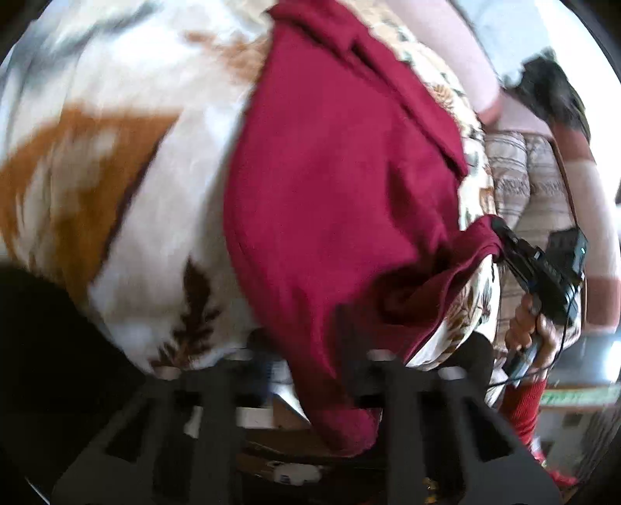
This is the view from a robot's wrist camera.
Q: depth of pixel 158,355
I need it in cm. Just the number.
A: 11.1
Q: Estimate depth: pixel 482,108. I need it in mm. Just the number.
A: 534
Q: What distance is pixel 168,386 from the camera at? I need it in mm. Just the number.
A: 58
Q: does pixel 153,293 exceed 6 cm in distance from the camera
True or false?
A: true
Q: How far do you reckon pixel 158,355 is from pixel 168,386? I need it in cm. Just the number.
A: 7.0
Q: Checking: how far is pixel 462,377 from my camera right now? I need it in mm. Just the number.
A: 61
